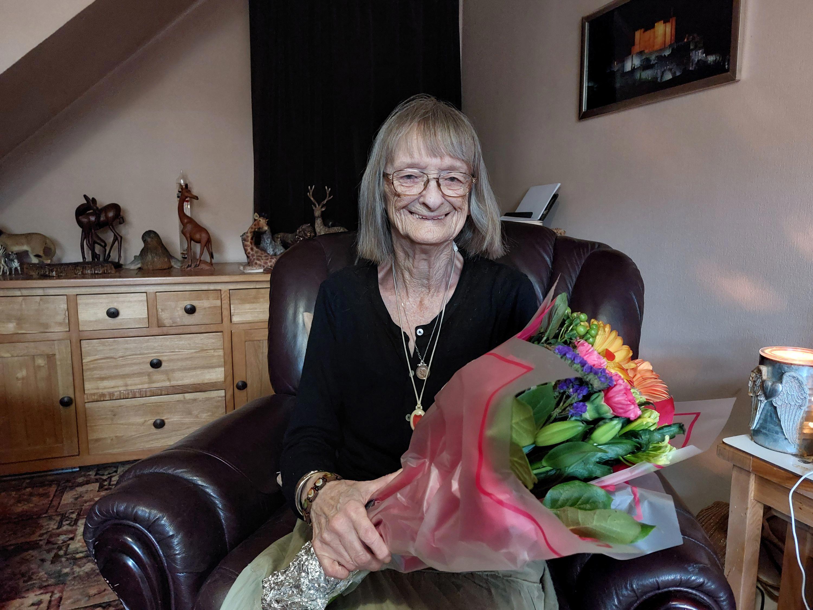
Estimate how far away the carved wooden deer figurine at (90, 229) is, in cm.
244.7
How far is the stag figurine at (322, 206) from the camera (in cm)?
268.9
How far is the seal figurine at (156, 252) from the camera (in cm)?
241.4
